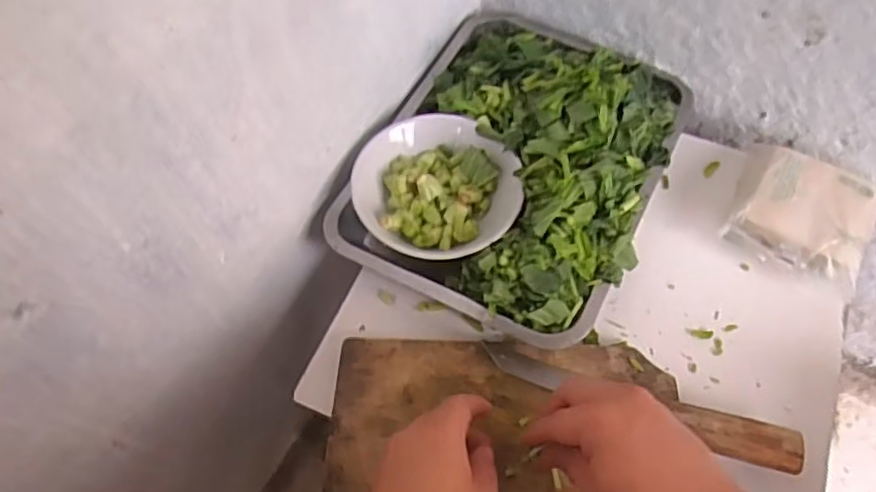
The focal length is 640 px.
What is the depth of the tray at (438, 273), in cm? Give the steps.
Edges: (572, 34), (442, 304)
Physical size ≈ 28.3 cm
Size in the image = √((572 − 442)² + (304 − 34)²) = 300 px
Depth = focal length × physical size / size in the image = 640 × 28.3 / 300 = 60.4 cm
